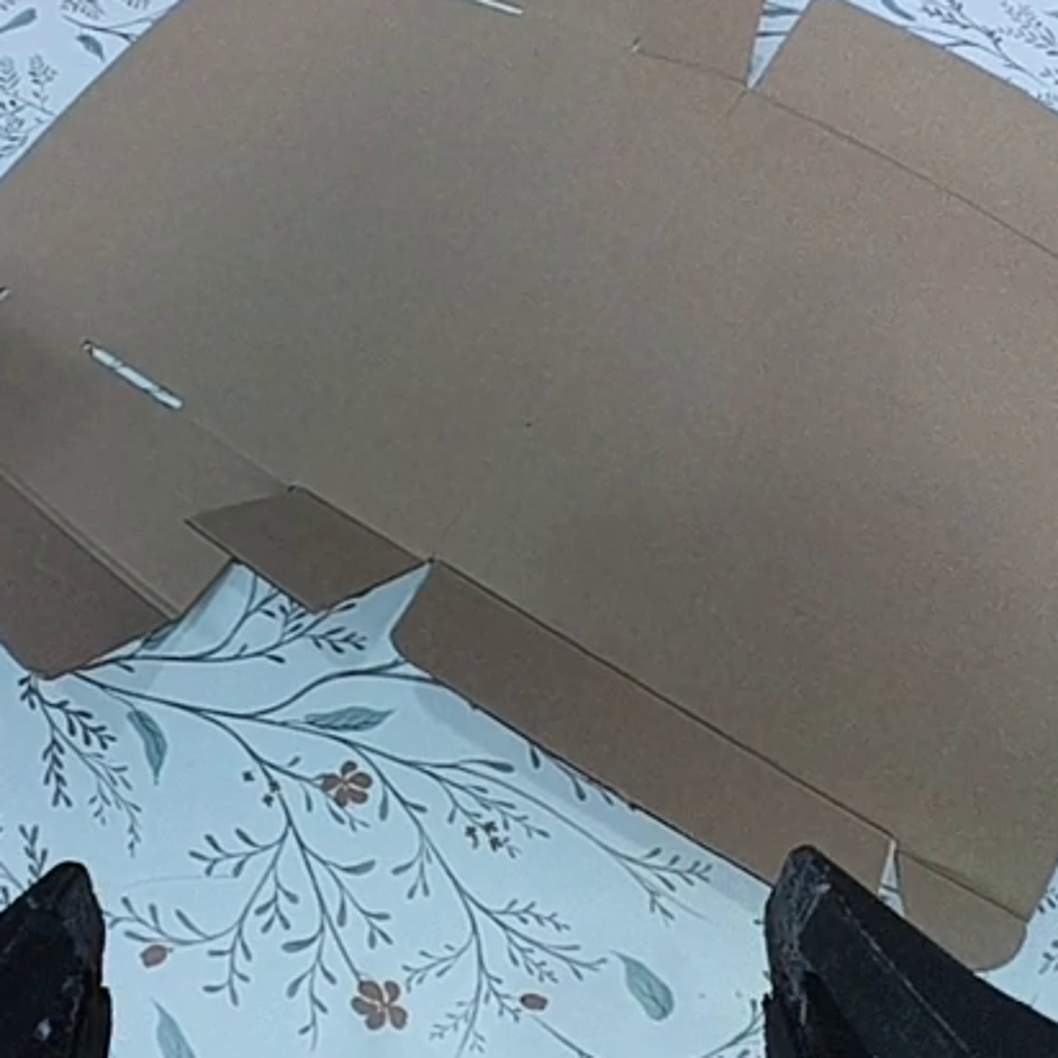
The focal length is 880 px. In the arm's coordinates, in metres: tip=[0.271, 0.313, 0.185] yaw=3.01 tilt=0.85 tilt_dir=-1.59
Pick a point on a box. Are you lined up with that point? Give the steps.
Box: at (763, 422)
Spot straight below the gripper: (510, 856)
Gap right in the picture ≈ 0.098 m
Gap up in the picture ≈ 0.140 m
Picture right, in the arm's axes = (cos(yaw), sin(yaw)) = (cos(3.01), sin(3.01)) = (-0.991, 0.131)
Picture up, in the arm's axes = (-sin(yaw), cos(yaw)) = (-0.131, -0.991)
Move = gap right × picture right + gap up × picture up = 0.098 × (-0.991, 0.131) + 0.140 × (-0.131, -0.991) = (-0.115, -0.126) m
New position = tip + move = (0.271, 0.313) + (-0.115, -0.126) = (0.156, 0.187) m
Length of the move = √((-0.115)² + (-0.126)²) = 0.171 m
Lined up (within 0.02 m)? 0.171 ≥ 0.02, so no
